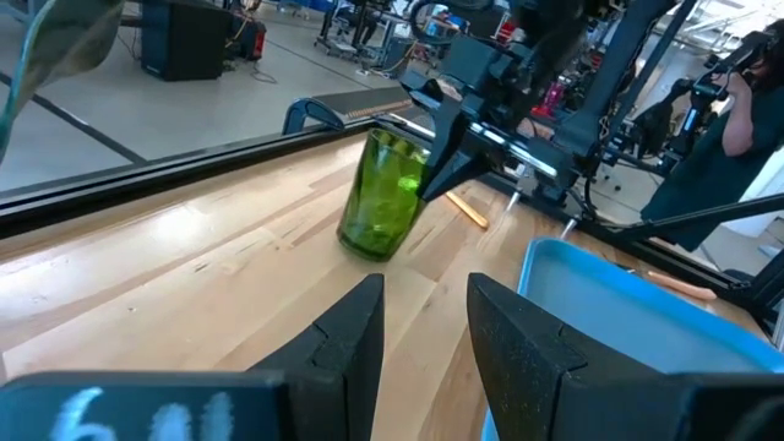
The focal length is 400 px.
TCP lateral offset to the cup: 2cm to the left
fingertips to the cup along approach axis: 26cm
